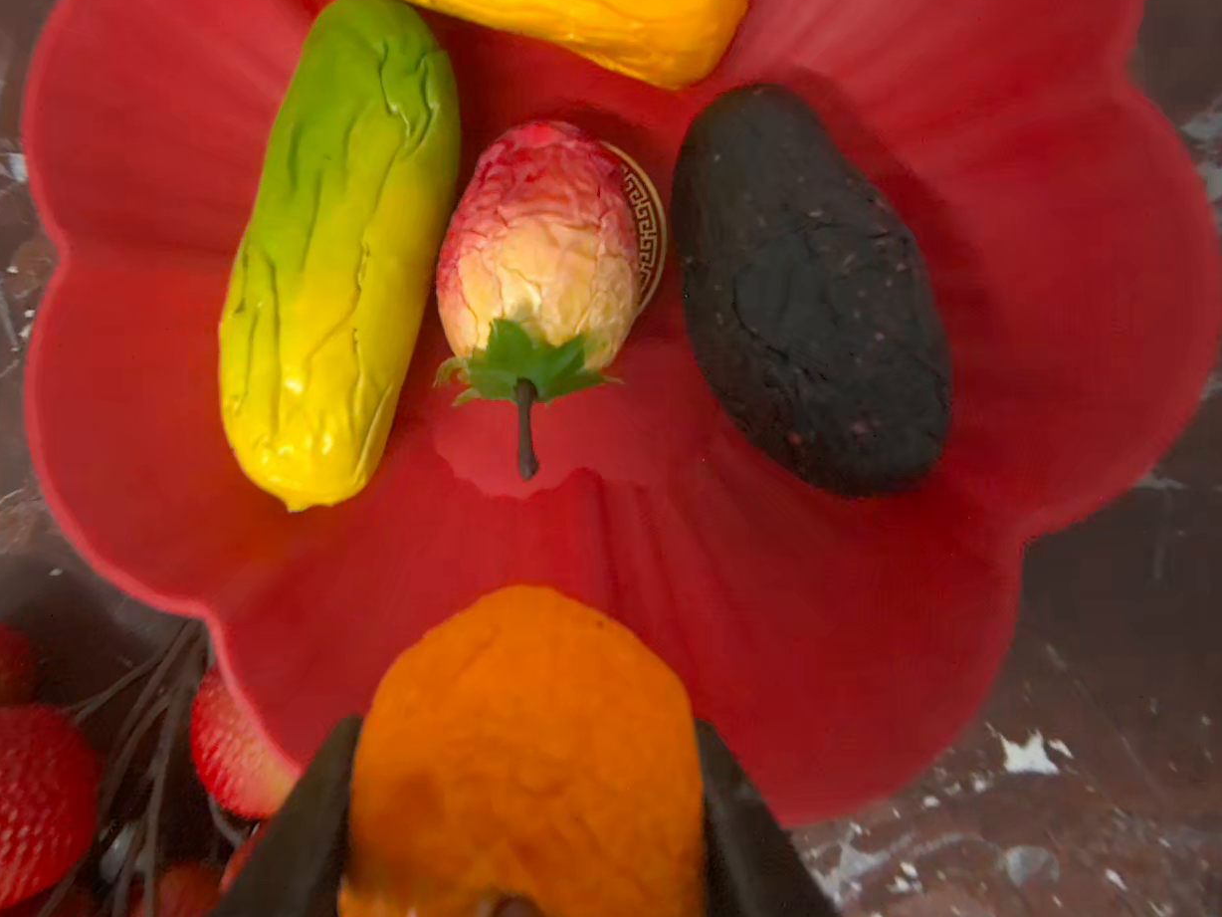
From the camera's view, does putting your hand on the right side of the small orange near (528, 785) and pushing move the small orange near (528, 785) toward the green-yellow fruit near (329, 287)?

yes

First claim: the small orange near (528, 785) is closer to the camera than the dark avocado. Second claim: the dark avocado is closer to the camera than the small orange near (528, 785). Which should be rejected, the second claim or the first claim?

the second claim

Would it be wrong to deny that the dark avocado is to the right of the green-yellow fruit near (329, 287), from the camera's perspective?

yes

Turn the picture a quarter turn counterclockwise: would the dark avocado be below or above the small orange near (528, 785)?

above

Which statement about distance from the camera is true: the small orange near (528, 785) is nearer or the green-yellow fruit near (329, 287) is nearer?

the small orange is nearer

